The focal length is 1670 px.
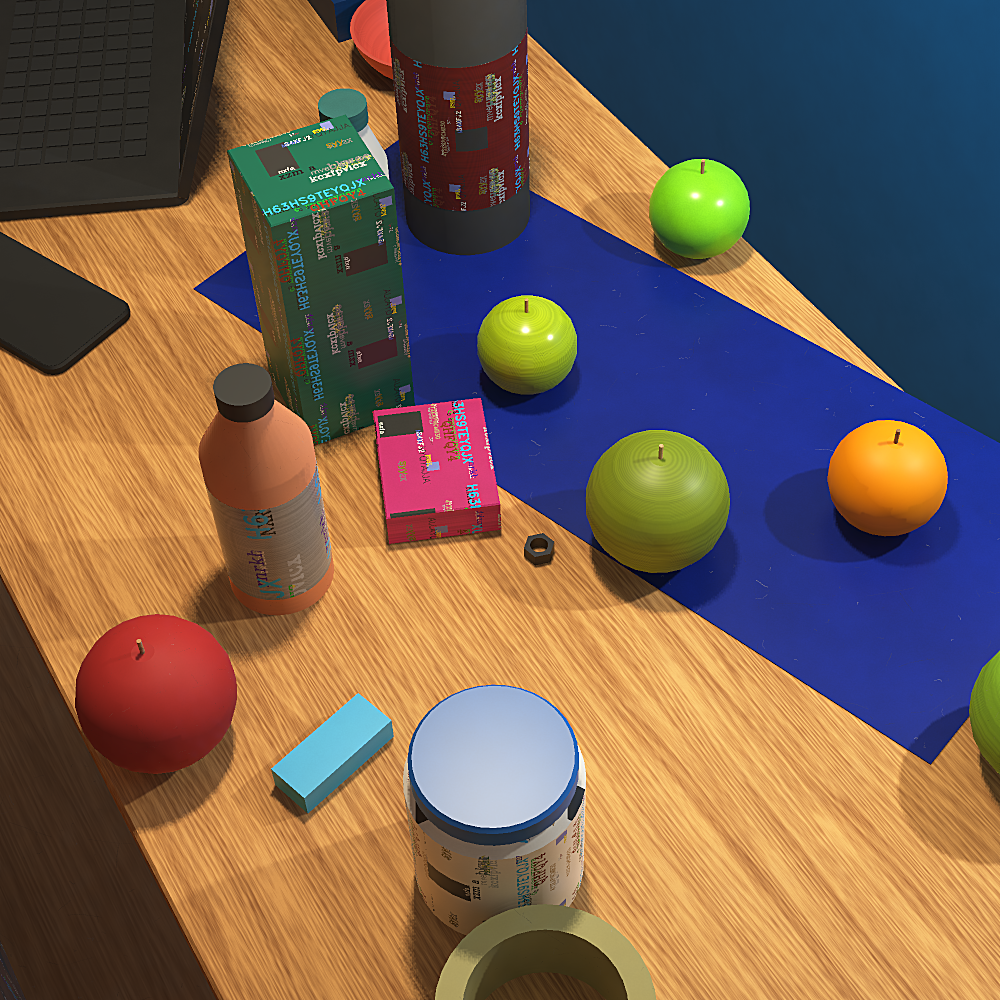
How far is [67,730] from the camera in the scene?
1.874 metres

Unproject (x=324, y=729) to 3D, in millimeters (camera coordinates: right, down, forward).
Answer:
(-94, 123, 894)

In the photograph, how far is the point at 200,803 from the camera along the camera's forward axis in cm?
88.6

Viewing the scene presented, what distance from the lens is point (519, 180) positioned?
112.7 cm

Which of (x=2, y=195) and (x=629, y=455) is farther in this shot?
(x=2, y=195)

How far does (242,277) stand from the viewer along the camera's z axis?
1.144 meters

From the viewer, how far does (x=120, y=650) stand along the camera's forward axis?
857mm

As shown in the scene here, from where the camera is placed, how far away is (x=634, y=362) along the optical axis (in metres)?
1.083

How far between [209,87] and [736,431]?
421mm

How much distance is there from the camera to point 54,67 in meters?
1.284

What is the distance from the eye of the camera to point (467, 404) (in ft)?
3.375

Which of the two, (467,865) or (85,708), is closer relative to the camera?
(467,865)

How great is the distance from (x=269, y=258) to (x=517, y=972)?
0.411m

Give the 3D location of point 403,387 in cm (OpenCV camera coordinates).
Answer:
(-6.0, -7.0, 104.0)

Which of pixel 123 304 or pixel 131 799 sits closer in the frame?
pixel 131 799

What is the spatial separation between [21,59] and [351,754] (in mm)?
690

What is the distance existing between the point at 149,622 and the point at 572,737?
0.793 ft
